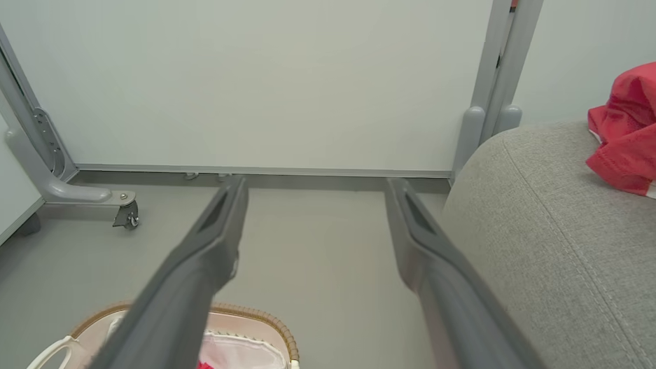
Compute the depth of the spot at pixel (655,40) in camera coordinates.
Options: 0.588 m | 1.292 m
0.588 m
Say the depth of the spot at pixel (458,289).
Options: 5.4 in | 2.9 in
2.9 in
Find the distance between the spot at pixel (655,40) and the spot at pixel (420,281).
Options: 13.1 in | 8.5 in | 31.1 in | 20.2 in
31.1 in
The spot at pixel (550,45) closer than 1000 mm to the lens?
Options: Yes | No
Yes
